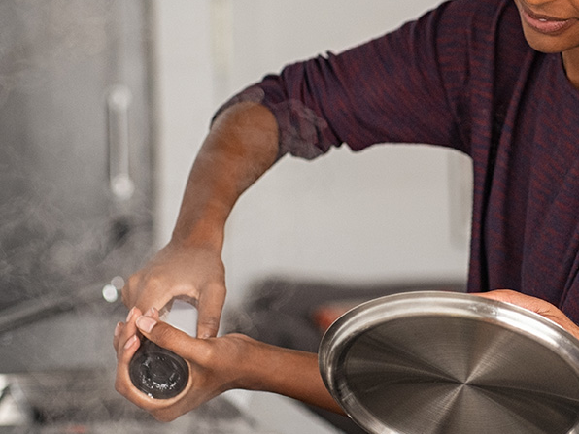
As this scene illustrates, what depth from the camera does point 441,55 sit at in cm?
177

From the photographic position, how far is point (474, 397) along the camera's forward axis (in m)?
1.29

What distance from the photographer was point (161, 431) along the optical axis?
105 inches

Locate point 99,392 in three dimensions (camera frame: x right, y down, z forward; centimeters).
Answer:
(-33, 31, 286)

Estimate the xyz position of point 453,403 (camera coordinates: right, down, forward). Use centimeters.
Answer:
(13, 15, 131)

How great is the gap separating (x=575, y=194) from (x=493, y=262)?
167mm

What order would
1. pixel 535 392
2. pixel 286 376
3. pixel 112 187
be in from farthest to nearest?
pixel 112 187 → pixel 286 376 → pixel 535 392

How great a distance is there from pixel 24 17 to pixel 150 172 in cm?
53

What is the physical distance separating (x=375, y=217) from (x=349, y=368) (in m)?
3.42

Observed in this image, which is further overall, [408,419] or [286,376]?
[286,376]

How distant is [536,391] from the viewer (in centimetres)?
126

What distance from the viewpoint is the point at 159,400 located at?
1561 millimetres

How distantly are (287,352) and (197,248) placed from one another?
0.15 metres

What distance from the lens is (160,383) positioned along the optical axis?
5.13ft

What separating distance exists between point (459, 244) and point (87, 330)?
6.22 ft

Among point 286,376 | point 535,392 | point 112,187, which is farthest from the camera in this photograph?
point 112,187

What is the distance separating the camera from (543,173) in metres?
1.63

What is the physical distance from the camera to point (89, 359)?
3.04 meters

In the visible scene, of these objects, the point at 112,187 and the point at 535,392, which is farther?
the point at 112,187

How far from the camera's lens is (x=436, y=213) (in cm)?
474

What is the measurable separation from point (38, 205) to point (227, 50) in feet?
2.21

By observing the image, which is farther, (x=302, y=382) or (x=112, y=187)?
(x=112, y=187)

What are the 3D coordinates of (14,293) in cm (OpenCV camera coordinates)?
(-54, 15, 326)
